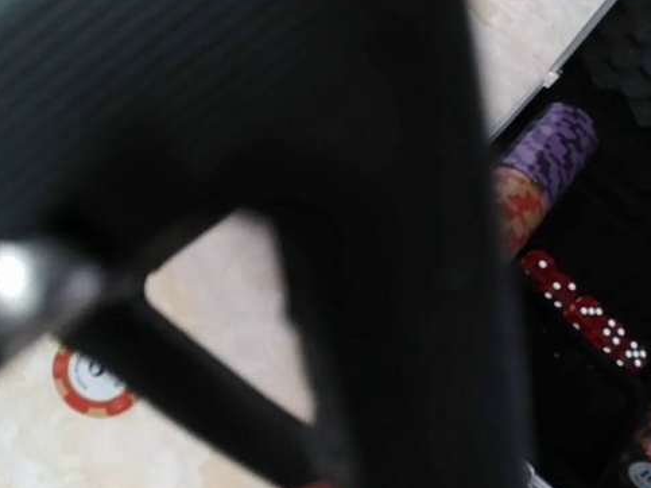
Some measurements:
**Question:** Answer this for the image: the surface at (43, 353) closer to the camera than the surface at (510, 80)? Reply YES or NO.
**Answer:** YES.

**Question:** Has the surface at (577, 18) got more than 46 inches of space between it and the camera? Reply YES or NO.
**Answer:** NO.

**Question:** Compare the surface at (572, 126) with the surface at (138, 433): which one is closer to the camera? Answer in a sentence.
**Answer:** That's the surface at (138, 433).

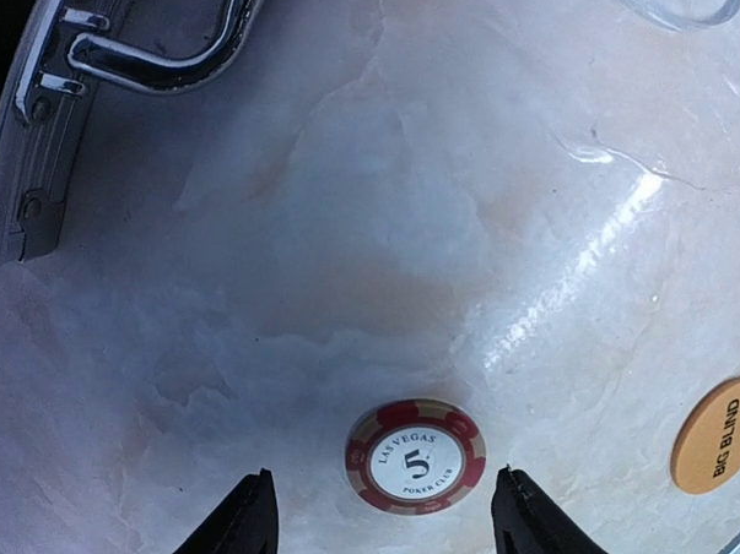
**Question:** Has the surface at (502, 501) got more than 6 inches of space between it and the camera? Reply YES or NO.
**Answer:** NO.

